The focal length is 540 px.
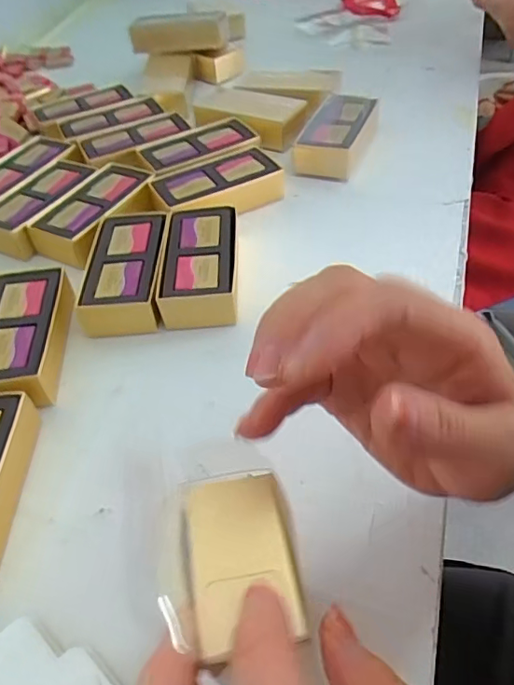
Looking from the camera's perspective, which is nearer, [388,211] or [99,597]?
[99,597]

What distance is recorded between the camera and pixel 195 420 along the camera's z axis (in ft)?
1.15

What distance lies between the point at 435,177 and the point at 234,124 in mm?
208

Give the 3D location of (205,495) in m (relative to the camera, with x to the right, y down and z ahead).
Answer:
(-0.018, 0.052, 0.184)

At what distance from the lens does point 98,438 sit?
1.125 ft

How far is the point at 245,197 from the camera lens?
0.49m

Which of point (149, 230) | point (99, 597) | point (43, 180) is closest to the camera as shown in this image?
point (99, 597)

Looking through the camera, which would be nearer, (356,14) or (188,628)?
(188,628)

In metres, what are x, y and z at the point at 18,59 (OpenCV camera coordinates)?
(-0.342, -0.405, 0.773)

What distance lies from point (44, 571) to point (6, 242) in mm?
302

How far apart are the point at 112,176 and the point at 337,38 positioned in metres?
0.46

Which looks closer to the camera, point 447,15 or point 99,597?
point 99,597

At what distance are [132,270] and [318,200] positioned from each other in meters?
0.20

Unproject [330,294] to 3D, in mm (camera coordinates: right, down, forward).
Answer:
(23, -15, 173)

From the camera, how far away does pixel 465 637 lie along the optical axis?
0.41 meters

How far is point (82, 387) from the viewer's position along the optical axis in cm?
36.9

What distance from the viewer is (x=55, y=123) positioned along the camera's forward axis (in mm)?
597

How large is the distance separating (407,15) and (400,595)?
808 mm

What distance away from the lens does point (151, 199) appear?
47.5 centimetres

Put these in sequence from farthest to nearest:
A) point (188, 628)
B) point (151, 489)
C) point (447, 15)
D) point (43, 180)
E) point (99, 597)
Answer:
point (447, 15)
point (43, 180)
point (151, 489)
point (99, 597)
point (188, 628)

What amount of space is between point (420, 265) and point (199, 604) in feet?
1.15

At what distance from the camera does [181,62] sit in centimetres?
69.8

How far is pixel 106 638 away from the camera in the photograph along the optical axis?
0.847 feet
